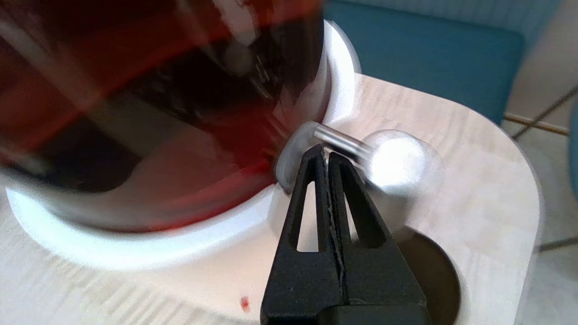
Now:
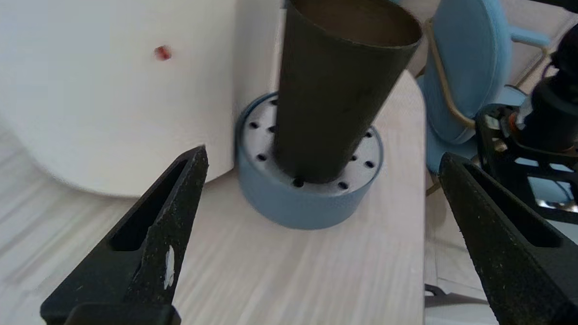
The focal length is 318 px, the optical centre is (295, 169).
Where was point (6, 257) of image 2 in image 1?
out of view
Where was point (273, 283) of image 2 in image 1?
out of view
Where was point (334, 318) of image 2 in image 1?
out of view
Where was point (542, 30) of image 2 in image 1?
out of view
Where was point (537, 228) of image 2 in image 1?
on the gripper
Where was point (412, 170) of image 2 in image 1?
[501, 312]
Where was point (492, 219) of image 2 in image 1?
on the gripper
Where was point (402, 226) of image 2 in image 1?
out of view
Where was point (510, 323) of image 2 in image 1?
on the gripper
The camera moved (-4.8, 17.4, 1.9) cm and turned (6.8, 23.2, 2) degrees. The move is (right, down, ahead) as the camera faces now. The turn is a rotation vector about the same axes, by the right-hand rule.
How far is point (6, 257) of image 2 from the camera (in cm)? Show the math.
Same point in image 1: out of view, so can't triangulate
Depth ≈ 21.3 cm
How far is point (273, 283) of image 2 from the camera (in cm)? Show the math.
Same point in image 1: out of view, so can't triangulate
Depth ≈ 23.0 cm
